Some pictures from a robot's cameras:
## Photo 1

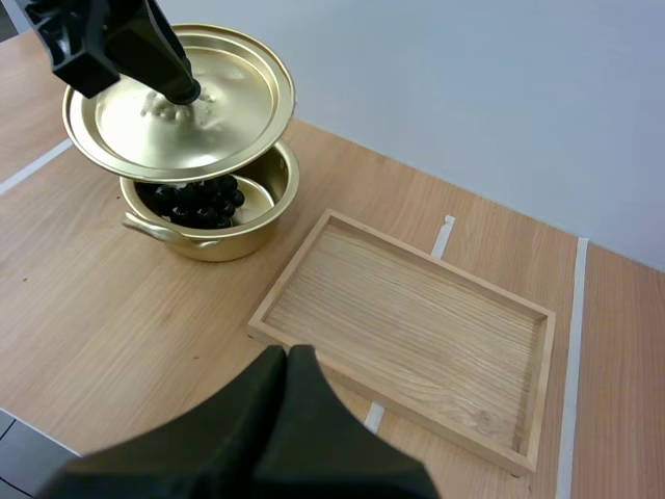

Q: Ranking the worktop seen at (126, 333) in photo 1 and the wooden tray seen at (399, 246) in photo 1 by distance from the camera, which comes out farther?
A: The wooden tray
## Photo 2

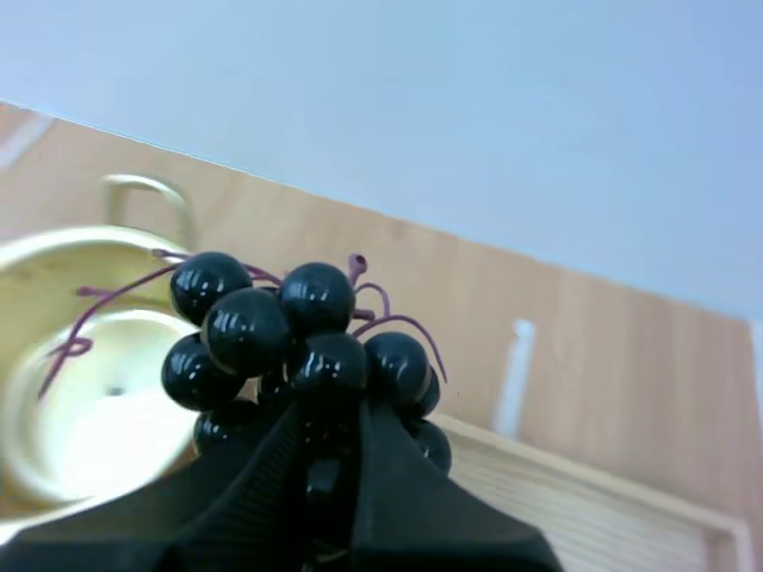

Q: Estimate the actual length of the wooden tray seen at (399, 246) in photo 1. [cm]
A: Roughly 25.8 cm
